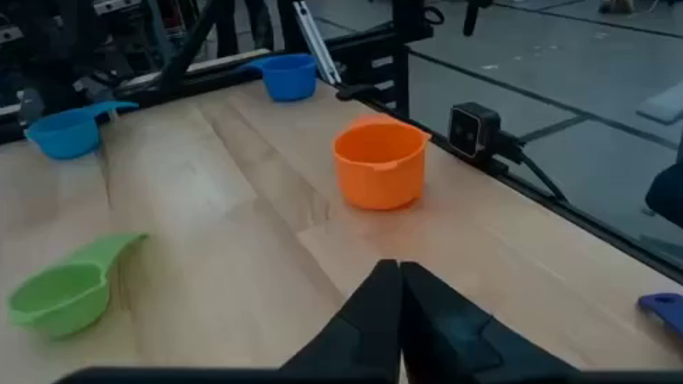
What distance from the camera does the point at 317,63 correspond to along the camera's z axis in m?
0.740

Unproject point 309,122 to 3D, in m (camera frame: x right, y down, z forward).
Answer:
(-0.042, -0.090, 0.600)

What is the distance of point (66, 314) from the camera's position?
1.002 feet

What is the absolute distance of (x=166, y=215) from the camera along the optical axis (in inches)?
17.51

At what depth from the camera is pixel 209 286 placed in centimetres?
35.0

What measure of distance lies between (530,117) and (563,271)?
2.405m

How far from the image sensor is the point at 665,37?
3.425 metres

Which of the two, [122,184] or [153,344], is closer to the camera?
[153,344]

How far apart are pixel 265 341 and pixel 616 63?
3.551 m

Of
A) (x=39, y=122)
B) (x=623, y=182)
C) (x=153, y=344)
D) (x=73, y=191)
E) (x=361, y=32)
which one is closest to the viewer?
(x=153, y=344)

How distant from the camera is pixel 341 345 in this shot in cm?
6.4

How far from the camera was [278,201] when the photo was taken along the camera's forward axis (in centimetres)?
44.5

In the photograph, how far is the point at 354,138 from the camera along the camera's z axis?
436 mm

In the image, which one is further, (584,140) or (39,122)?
(584,140)

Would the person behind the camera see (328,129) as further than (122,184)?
Yes

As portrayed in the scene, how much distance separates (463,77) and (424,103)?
0.501 metres

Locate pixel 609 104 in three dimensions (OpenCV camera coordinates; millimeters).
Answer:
(1530, -502, 2516)

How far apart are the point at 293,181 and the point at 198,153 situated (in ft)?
0.494

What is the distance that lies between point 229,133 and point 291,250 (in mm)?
270

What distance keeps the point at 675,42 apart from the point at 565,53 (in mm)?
828

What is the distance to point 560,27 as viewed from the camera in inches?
156.40

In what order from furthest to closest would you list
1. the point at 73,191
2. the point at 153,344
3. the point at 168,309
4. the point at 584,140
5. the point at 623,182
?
the point at 584,140 → the point at 623,182 → the point at 73,191 → the point at 168,309 → the point at 153,344

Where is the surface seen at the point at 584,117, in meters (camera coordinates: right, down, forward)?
(1.325, -0.410, 2.414)
